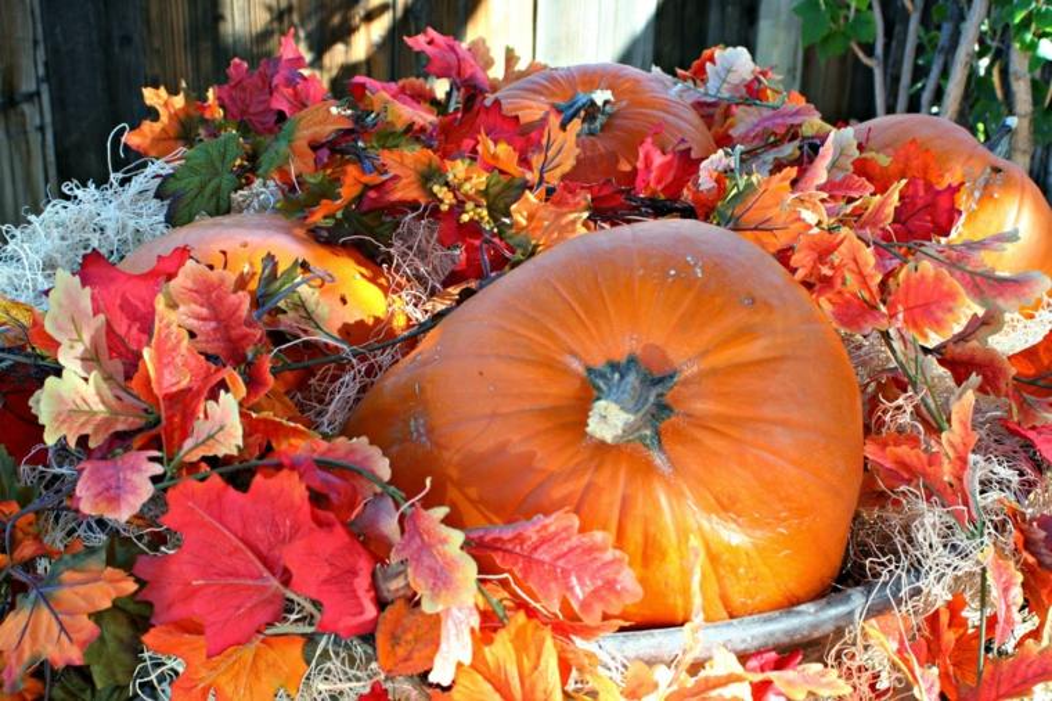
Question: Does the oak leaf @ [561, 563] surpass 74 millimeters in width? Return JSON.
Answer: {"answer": false}

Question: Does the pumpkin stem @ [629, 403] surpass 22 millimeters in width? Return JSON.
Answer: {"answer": true}

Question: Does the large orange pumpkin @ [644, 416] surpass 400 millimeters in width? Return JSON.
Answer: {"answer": false}

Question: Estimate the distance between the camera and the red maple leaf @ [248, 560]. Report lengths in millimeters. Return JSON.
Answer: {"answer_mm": 904}

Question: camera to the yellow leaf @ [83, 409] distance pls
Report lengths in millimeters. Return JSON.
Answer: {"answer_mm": 917}

